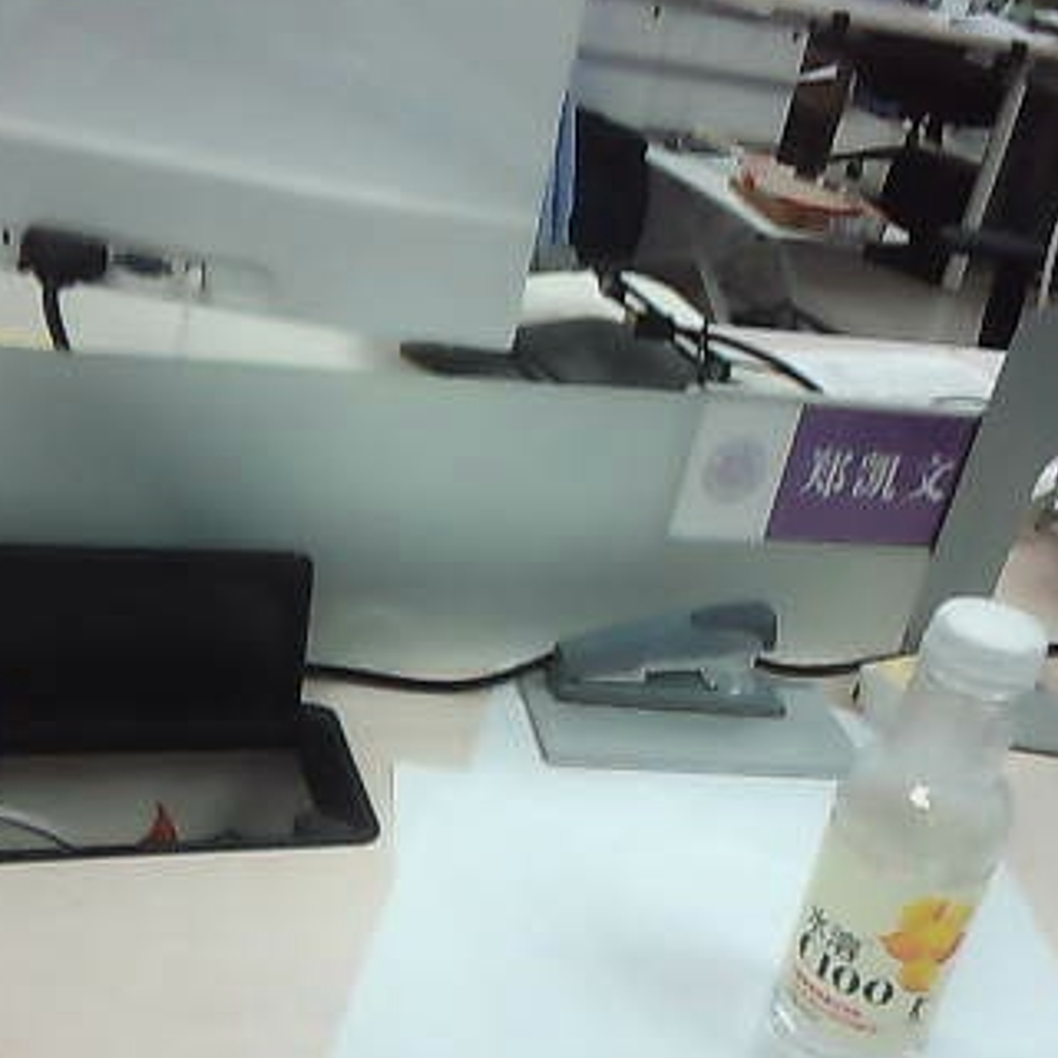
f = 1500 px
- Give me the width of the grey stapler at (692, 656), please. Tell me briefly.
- Around 5.1 cm, I'd say.
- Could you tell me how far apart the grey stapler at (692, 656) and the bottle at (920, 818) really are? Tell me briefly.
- It comes to 29.1 cm.
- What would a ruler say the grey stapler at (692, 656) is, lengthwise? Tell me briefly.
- Best guess, 11.3 cm.
